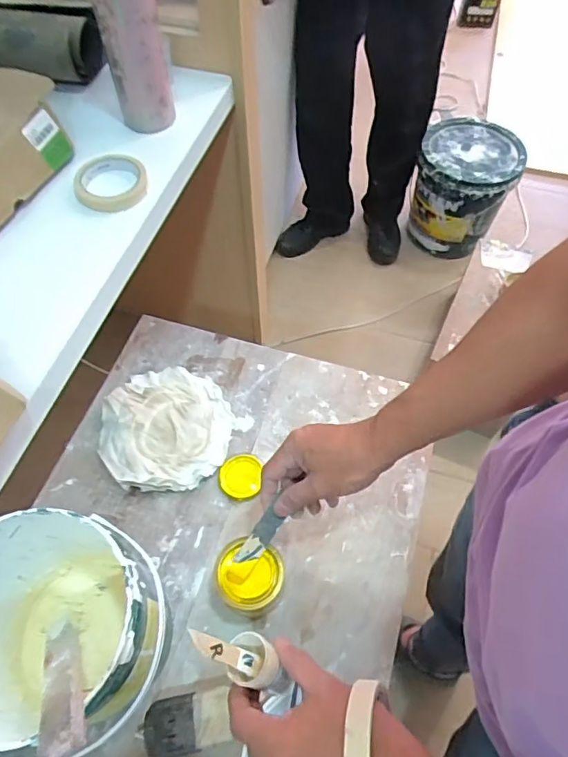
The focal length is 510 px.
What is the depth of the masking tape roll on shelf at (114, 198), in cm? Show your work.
Edges: (73, 183), (148, 183)
Physical span ≈ 10.2 cm
Apparent span = 148 - 73 = 75 px
Depth = focal length × physical span / apparent span = 510 × 10.2 / 75 = 69.4 cm
